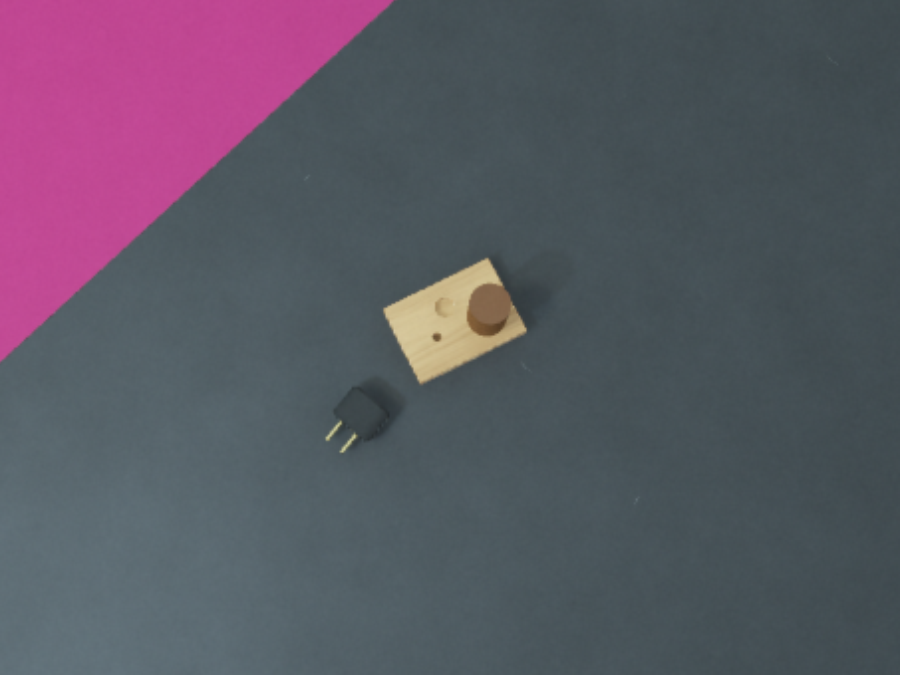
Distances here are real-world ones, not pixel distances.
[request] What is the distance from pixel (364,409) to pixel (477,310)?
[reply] 9.9 cm
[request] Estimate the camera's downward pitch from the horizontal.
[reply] 80°
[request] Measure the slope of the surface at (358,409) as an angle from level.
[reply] 1°
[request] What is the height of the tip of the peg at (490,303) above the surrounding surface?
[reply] 4.2 cm
